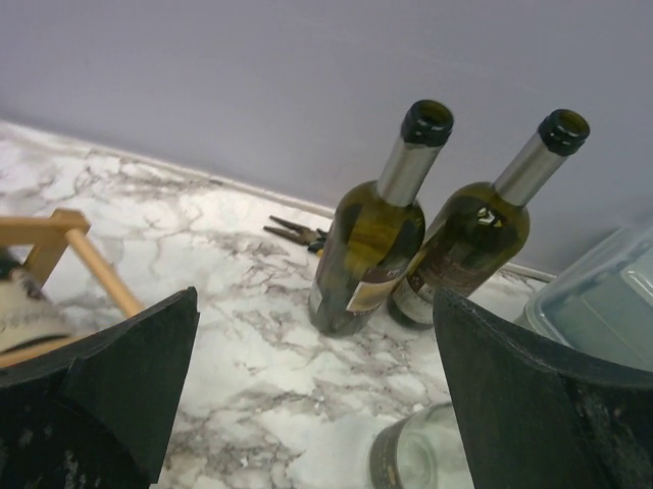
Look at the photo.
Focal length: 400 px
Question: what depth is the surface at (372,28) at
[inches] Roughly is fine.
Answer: 14 in

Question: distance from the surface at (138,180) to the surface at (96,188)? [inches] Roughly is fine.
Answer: 2 in

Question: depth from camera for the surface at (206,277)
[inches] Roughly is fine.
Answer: 18 in

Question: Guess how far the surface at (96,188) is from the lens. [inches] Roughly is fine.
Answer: 20 in

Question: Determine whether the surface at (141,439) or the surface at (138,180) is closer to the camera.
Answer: the surface at (141,439)

